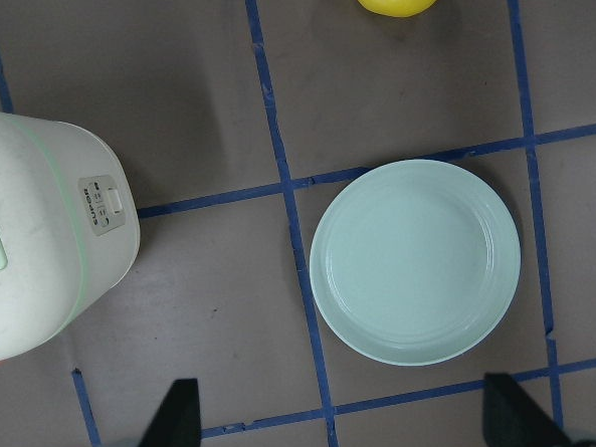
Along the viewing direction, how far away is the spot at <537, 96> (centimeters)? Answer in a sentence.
Measured from the camera, the spot at <537, 96> is 44 centimeters away.
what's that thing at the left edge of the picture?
A rounded white appliance with a grey control panel
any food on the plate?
No, the plate is empty.
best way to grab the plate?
Pinch the rim and keep it level.
